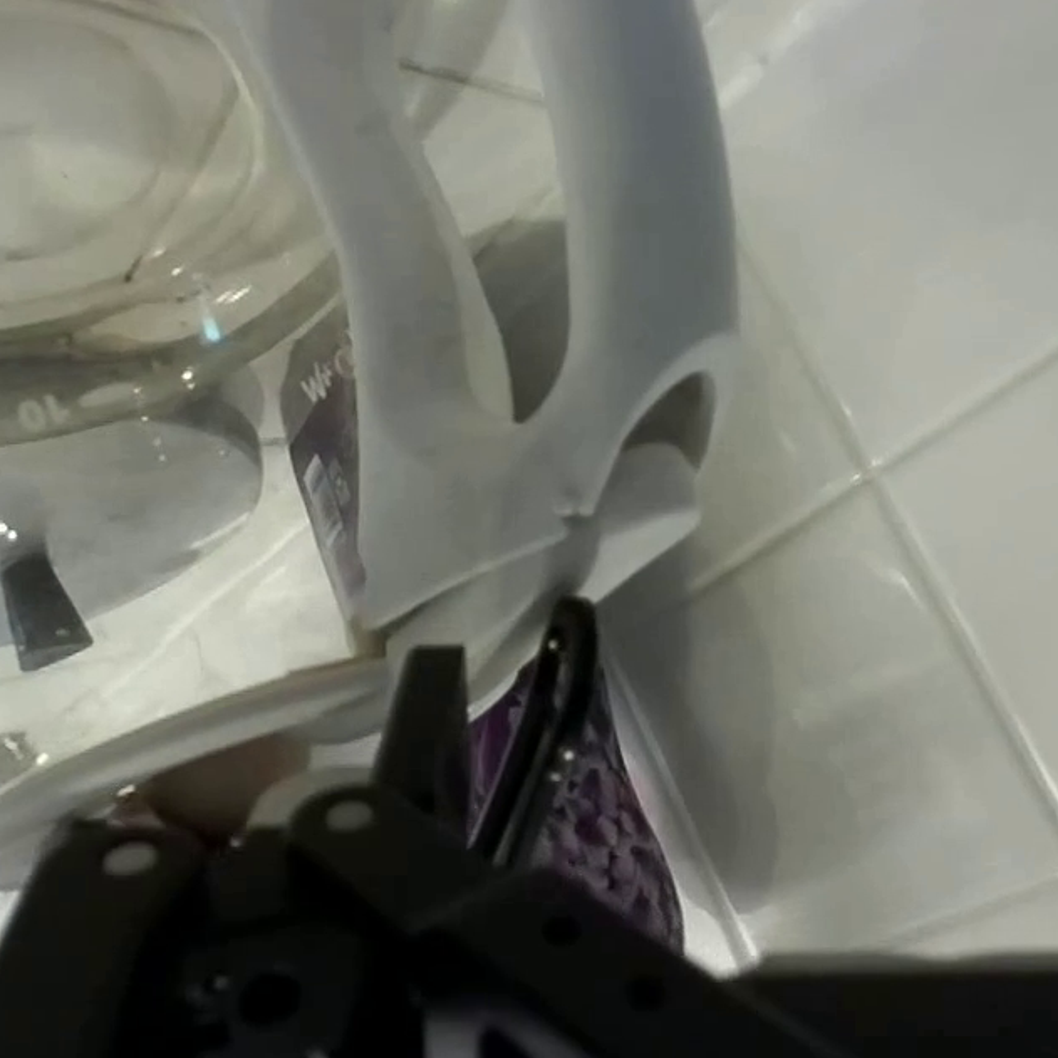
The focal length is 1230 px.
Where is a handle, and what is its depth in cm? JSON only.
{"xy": [482, 485], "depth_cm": 16.5}
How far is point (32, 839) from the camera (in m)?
0.180
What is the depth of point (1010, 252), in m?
0.298
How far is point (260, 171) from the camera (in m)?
0.281
